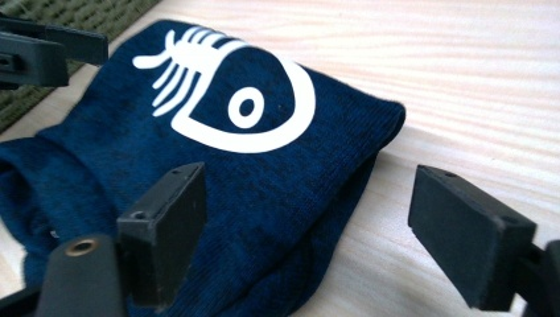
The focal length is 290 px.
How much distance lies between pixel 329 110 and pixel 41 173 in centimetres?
15.4

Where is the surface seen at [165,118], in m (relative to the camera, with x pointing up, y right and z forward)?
(0.022, -0.061, 0.155)

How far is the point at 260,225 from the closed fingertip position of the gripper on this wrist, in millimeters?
27

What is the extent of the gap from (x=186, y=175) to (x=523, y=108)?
0.549 feet

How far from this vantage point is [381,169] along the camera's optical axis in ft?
0.491

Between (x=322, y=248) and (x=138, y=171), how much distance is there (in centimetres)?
9.1

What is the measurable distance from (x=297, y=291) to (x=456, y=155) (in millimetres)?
102

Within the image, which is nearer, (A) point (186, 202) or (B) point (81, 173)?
(A) point (186, 202)

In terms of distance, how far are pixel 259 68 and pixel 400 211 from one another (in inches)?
3.84

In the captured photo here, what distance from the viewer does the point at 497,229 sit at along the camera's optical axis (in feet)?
0.200

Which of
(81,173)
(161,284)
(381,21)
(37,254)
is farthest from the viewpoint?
(381,21)

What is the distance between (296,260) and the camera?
114 mm

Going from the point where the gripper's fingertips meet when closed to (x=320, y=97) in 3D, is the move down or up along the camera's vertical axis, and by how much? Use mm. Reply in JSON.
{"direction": "up", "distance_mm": 34}

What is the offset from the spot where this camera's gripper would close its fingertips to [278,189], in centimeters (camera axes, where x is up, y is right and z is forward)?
(-0.7, -0.9, 1.0)

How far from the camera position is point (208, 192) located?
13.2 centimetres

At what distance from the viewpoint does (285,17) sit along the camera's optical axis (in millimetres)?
257

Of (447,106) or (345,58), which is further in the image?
(345,58)

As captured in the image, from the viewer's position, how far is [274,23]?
25.8cm

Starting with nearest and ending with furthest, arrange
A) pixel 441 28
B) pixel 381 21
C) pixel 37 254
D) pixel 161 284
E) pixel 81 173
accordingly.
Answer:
1. pixel 161 284
2. pixel 37 254
3. pixel 81 173
4. pixel 441 28
5. pixel 381 21

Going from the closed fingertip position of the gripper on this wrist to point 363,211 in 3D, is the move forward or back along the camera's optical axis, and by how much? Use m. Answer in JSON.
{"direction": "forward", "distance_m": 0.028}

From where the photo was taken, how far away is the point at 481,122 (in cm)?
14.9

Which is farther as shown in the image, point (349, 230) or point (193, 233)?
point (349, 230)

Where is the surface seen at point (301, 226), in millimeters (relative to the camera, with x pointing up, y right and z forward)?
(-27, 9, 113)

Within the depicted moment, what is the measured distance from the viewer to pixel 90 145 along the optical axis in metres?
0.168

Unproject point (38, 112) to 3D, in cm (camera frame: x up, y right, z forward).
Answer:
(4.6, -24.2, 28.6)

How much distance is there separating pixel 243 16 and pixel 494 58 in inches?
8.35

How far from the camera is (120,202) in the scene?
129mm
